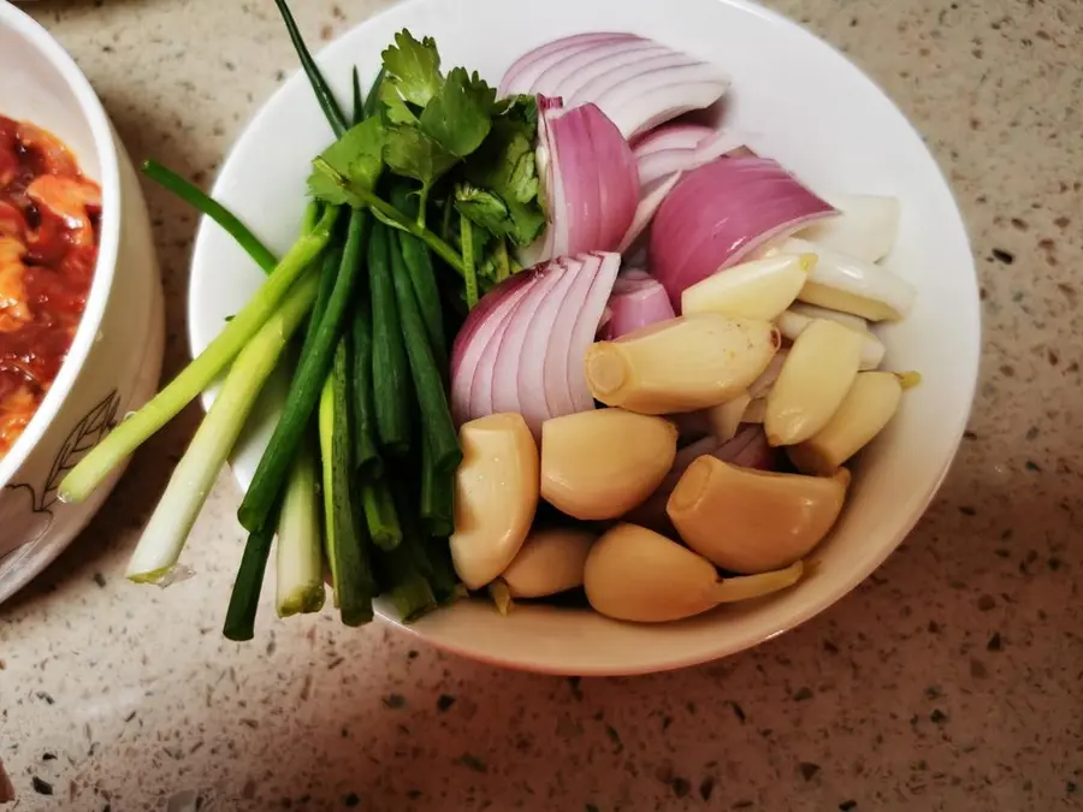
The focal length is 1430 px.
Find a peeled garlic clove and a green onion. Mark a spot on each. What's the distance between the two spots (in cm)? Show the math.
Peeled garlic clove: pixel (681, 363), depth: about 25.7 cm
Green onion: pixel (305, 386), depth: about 26.4 cm
Difference in the image plane: about 6.9 cm
Depth difference = 26.4 - 25.7 = 0.7 cm
Distance = sqrt(difference in the image plane^2 + depth difference^2) = sqrt(6.9^2 + 0.7^2) = 6.9 cm
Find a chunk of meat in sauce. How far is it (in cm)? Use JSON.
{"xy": [66, 205], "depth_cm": 30.0}
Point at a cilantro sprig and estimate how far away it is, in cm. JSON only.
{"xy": [443, 160], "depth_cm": 27.4}
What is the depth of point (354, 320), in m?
0.28
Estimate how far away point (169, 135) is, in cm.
34.2
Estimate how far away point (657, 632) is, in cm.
26.0
